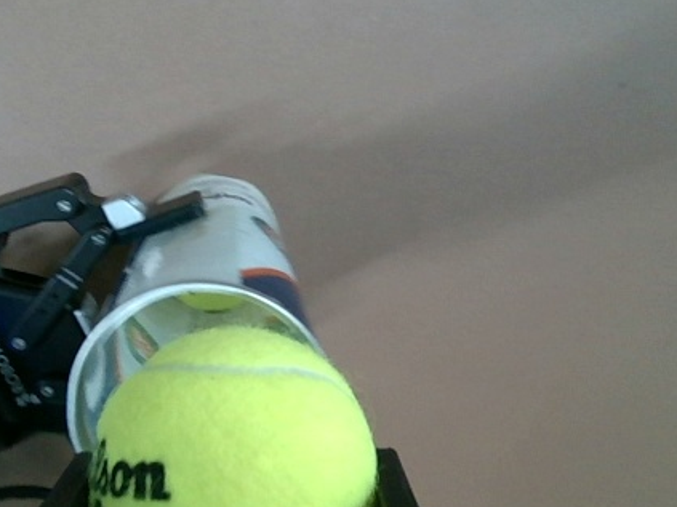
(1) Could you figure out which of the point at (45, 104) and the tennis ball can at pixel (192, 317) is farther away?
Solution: The point at (45, 104) lies farther out.
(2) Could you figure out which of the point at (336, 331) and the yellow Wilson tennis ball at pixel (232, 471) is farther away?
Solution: The point at (336, 331) lies farther out.
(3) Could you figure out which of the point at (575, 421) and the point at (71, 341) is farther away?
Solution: The point at (575, 421) lies farther out.
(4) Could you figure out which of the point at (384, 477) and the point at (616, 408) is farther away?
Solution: The point at (616, 408) lies farther out.
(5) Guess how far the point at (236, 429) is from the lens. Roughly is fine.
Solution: It's roughly 122 millimetres from the lens.
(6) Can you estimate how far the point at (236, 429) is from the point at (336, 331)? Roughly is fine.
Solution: Just about 279 millimetres.
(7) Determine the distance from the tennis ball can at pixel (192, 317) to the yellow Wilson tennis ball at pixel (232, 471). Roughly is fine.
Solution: I get 73 millimetres.
